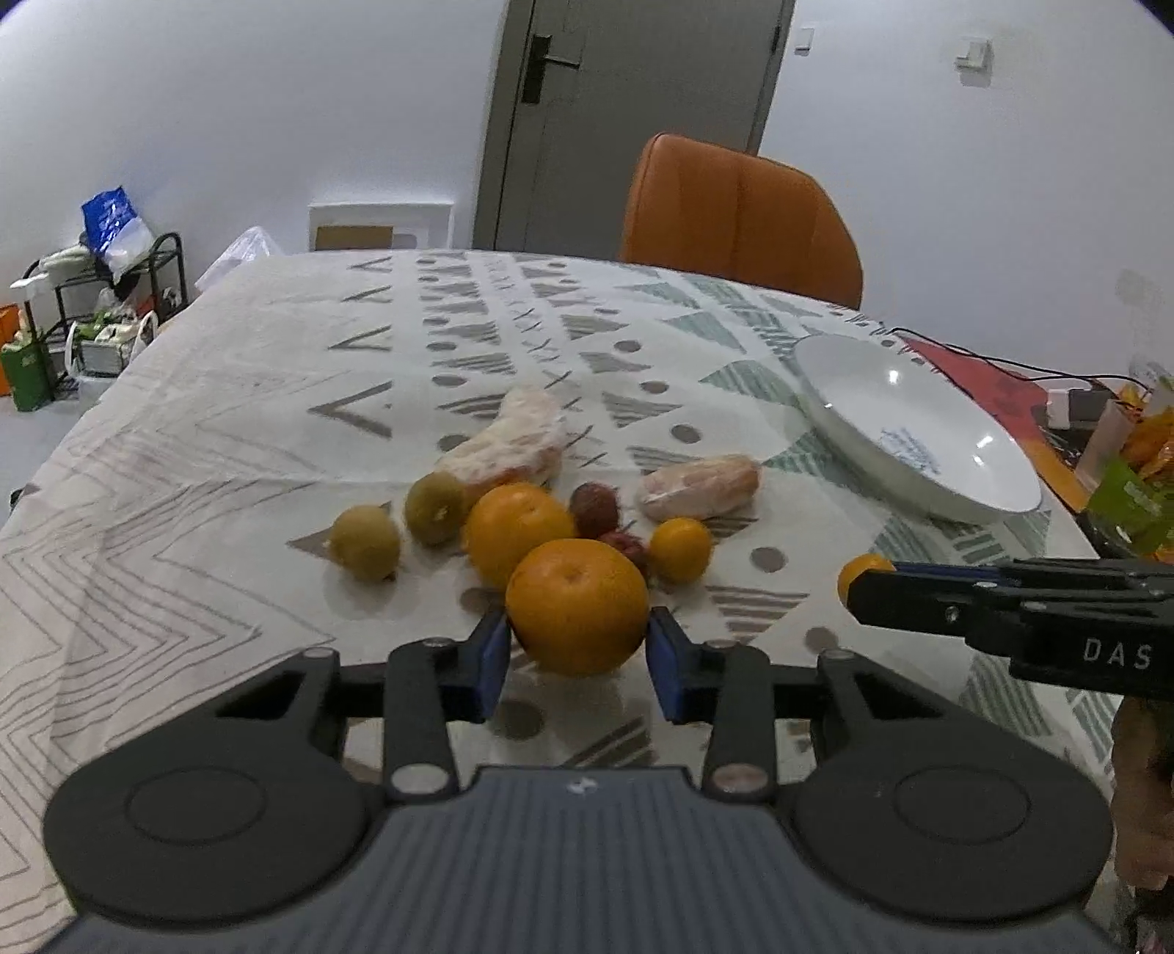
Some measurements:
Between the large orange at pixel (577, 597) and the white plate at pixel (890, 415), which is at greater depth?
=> The white plate.
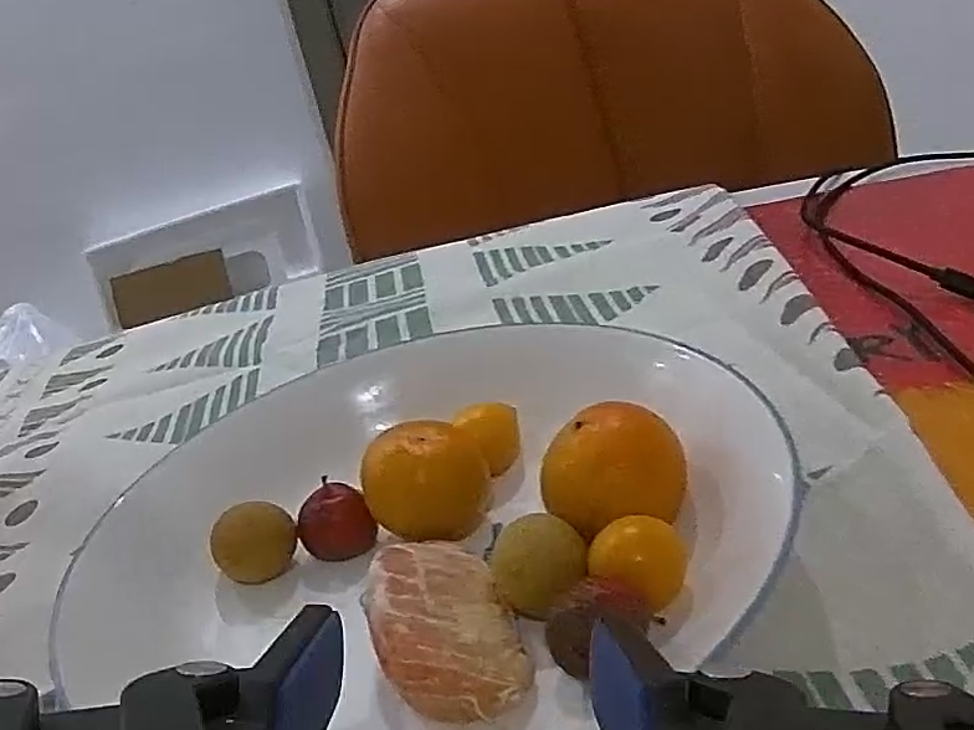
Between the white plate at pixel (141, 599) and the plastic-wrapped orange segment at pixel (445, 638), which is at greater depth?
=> The white plate.
